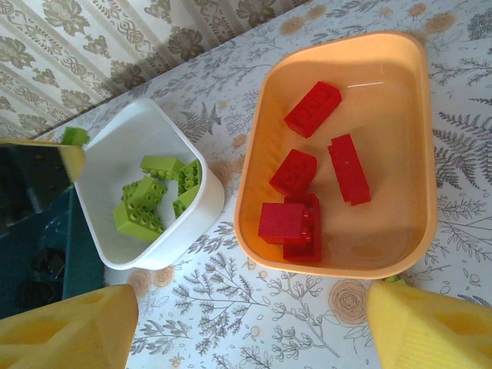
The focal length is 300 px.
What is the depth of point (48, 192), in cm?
25.2
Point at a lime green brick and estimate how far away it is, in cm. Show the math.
Pixel: (161, 167)
Opposite edges: (160, 178), (162, 156)
Size in pixels = sqrt((162 - 160)^2 + (178 - 156)^2) = 22 px
Real size ≈ 3.1 cm
Depth = focal length * real size / size in pixels = 300 * 3.1 / 22 = 42.3 cm
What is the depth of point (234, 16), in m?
0.506
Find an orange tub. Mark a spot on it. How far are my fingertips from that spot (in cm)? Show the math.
Where the fingertips would meet: pixel (252, 298), depth ≈ 9.3 cm
Orange tub: pixel (374, 238), depth ≈ 27.7 cm
Ahead = object depth - fingertip depth = 27.7 - 9.3 = 18.4 cm
Right of the fingertips ≈ 11.6 cm
Down from the fingertips ≈ 1.5 cm
Straight-line distance = sqrt(ahead^2 + right^2 + down^2) = sqrt(18.4^2 + 11.6^2 + 1.5^2) = 21.8 cm
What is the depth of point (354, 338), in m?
0.253
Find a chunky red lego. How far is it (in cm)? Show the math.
Pixel: (321, 100)
Opposite edges: (294, 130), (334, 87)
Size in pixels = sqrt((334 - 294)^2 + (130 - 87)^2) = 59 px
Real size ≈ 6.7 cm
Depth = focal length * real size / size in pixels = 300 * 6.7 / 59 = 34.1 cm
